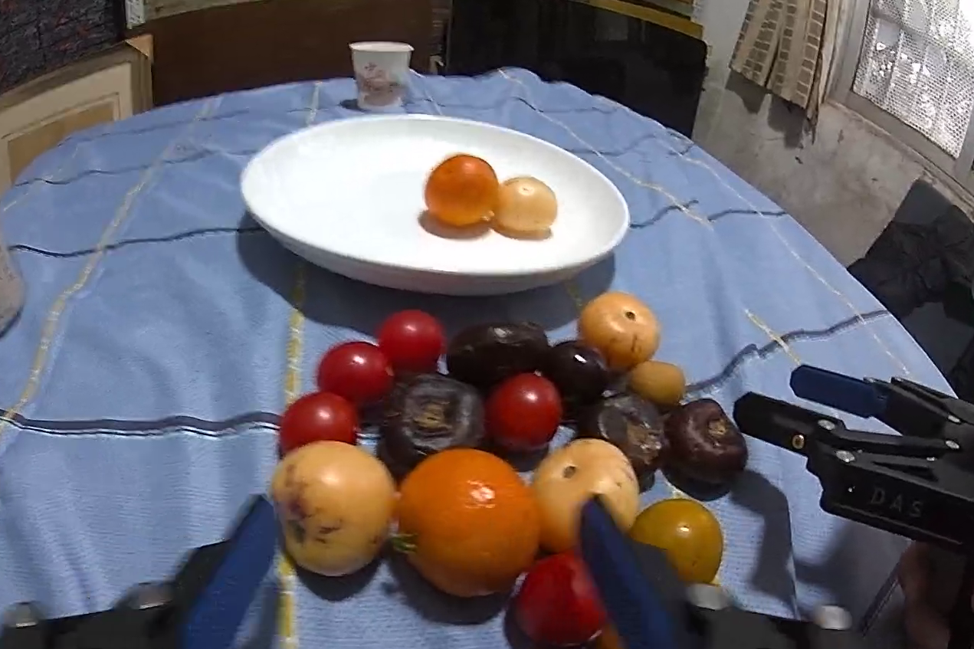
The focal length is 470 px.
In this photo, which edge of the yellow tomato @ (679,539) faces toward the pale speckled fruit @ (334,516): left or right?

Left.

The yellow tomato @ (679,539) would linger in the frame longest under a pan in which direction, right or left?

Right.

